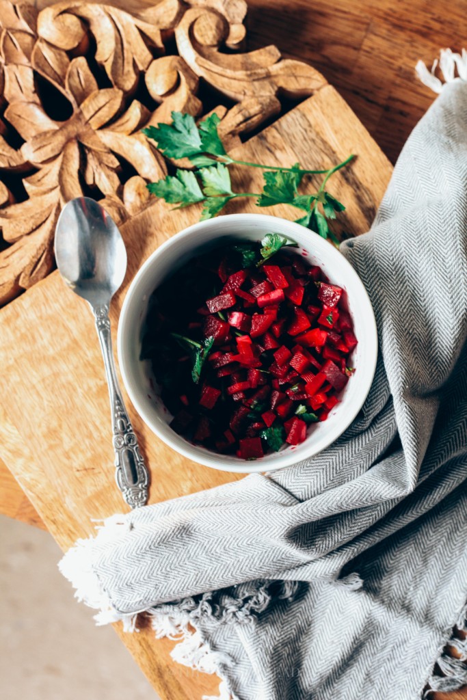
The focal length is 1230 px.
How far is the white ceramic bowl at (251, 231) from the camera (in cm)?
66.0
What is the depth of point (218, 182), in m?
0.701
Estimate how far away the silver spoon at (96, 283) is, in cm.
70.4
